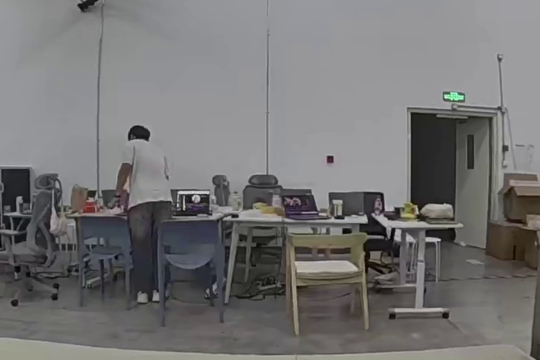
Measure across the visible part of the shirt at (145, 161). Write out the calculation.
Physical size ≈ 54.0 cm
Endpoints: (142, 139), (151, 202)
Apparent size = sqrt((151 - 142)^2 + (202 - 139)^2) = 64 px
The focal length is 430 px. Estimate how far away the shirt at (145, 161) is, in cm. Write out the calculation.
Depth = focal length * physical size / apparent size = 430 * 54.0 / 64 = 362.8 cm
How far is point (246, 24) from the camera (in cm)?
582.0
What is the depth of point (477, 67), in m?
5.936
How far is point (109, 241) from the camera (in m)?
3.295
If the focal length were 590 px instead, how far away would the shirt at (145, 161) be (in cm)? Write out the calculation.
Depth = focal length * physical size / apparent size = 590 * 54.0 / 64 = 497.8 cm
